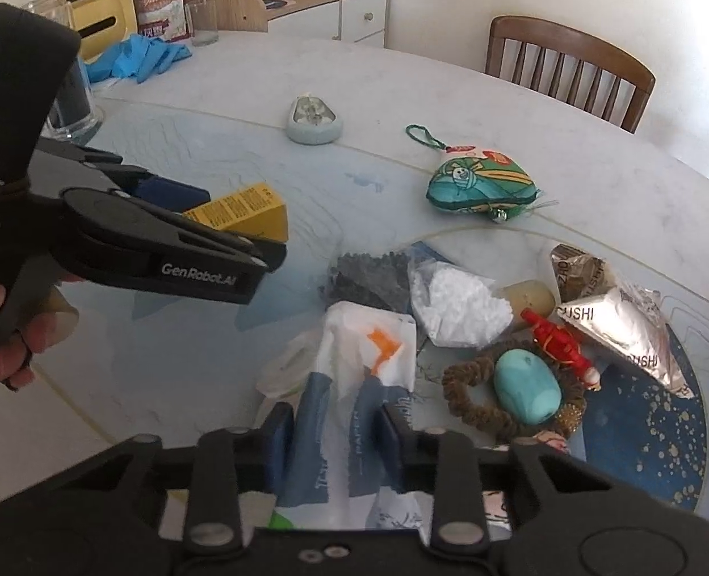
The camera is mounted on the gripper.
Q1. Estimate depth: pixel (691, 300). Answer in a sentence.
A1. Seen from the camera, pixel (691, 300) lies at a depth of 264 millimetres.

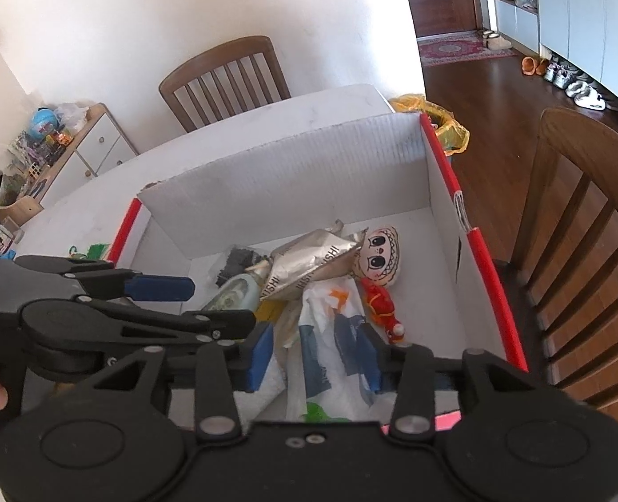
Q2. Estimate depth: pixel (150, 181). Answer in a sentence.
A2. Seen from the camera, pixel (150, 181) lies at a depth of 553 millimetres.

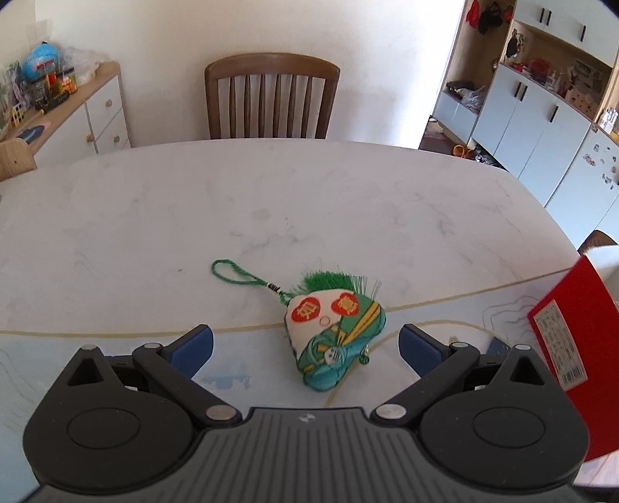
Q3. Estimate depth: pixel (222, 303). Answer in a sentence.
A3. Seen from the camera, pixel (222, 303) lies at a depth of 238 millimetres.

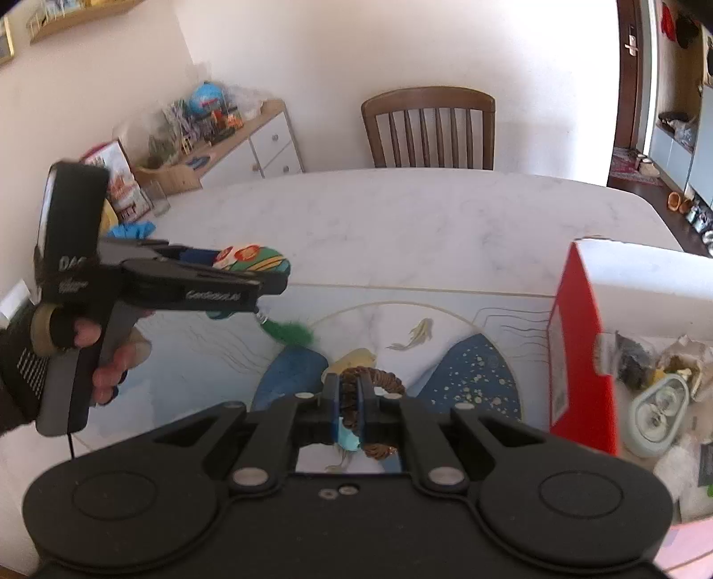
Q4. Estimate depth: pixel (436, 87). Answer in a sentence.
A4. Seen from the camera, pixel (436, 87) lies at a depth of 904 millimetres.

